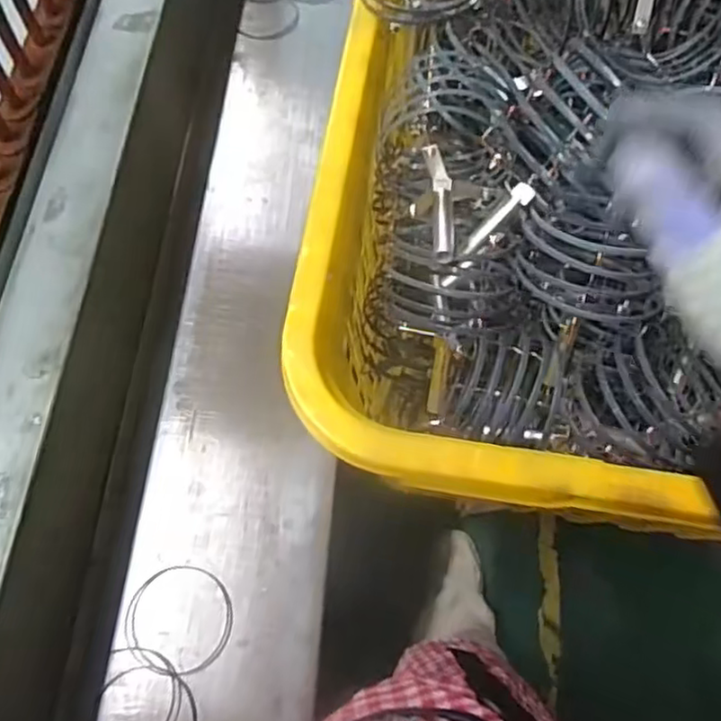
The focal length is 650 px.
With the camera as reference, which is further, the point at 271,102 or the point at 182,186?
the point at 271,102

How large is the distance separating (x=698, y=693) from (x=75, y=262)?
54.27 inches

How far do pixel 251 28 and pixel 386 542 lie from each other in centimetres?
90.0

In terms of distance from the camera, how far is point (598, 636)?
141.2 centimetres

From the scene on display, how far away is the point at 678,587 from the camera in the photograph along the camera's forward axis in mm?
1365

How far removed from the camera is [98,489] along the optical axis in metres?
0.77

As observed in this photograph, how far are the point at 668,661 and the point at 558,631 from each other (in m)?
0.22

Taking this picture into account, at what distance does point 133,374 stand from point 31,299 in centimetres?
17.1

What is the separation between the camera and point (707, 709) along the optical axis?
1273mm

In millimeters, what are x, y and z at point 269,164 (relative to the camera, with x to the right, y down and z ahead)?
(-143, -307, 1023)

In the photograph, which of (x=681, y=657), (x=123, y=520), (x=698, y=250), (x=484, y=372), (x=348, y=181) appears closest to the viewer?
(x=698, y=250)

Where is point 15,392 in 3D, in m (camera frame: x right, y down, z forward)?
(-0.349, 0.032, 0.657)

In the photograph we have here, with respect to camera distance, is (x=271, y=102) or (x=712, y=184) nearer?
(x=712, y=184)

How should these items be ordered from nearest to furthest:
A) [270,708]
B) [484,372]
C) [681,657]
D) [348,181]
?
[348,181] < [484,372] < [270,708] < [681,657]

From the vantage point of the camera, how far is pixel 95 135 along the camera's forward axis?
79.7 centimetres

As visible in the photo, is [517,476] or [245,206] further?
[245,206]

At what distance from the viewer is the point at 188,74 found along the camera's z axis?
3.402 feet

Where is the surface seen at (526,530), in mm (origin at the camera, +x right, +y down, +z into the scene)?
(382, 393, 1497)

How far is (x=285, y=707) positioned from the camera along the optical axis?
69.8 centimetres

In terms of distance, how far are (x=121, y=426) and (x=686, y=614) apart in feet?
3.92

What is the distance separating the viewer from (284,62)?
3.676 ft

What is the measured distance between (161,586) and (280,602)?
0.456 feet

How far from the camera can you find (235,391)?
867 mm
